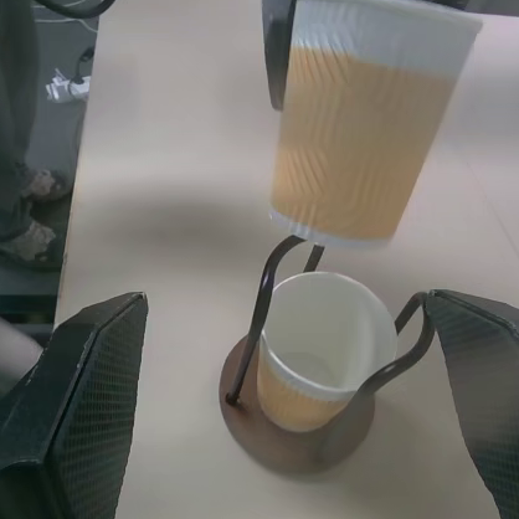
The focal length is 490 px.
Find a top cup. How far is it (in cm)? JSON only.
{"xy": [376, 57], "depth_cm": 15.2}
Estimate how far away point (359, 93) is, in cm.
16.0
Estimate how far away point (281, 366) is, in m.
0.237
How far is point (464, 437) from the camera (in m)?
0.086
